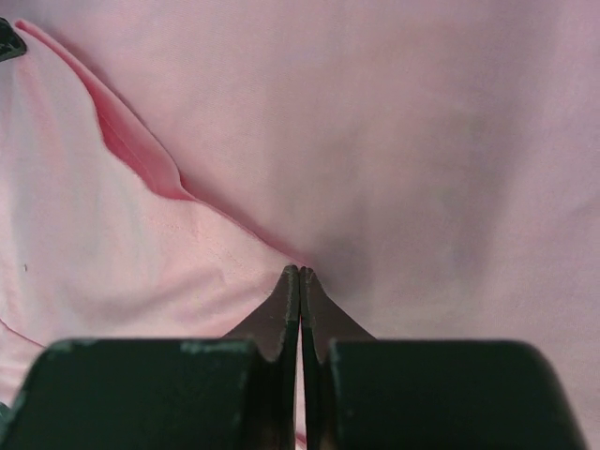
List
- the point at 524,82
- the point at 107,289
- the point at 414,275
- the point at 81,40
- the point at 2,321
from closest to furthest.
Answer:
the point at 524,82, the point at 414,275, the point at 81,40, the point at 107,289, the point at 2,321

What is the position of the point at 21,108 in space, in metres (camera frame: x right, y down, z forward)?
(-0.150, -0.064, 0.192)

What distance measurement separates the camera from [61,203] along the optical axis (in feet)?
0.66

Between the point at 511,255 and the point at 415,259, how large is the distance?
31 mm

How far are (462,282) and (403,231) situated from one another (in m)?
0.03

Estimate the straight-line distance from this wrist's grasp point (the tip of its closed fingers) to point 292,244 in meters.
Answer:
0.01

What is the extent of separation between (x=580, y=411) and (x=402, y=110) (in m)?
0.12

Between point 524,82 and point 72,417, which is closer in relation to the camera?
point 72,417

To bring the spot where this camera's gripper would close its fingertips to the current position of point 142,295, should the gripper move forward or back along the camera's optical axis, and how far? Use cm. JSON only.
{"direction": "forward", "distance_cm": 3.8}

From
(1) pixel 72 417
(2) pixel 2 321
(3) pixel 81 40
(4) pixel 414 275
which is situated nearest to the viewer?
(1) pixel 72 417

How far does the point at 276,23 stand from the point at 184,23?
0.04 metres

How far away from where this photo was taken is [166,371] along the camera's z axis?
0.03 meters

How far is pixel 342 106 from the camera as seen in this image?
0.13m

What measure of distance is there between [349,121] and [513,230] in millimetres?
67

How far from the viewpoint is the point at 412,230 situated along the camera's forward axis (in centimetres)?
13.2

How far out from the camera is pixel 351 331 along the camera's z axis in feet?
0.28

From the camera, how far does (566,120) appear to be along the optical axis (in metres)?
0.11

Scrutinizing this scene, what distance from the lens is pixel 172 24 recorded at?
0.15 meters

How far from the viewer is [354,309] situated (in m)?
0.15

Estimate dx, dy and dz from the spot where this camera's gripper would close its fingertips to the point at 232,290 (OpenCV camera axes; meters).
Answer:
(-0.030, 0.008, 0.014)

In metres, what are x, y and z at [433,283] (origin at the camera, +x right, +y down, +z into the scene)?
(0.047, 0.020, 0.132)

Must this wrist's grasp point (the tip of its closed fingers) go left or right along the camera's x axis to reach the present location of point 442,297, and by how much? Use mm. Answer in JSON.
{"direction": "right", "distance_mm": 52}

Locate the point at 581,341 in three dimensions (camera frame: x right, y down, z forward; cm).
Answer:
(9.0, 3.6, 11.7)

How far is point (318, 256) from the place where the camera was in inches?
5.84

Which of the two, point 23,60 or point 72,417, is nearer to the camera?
point 72,417

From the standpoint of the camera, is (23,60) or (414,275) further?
(23,60)
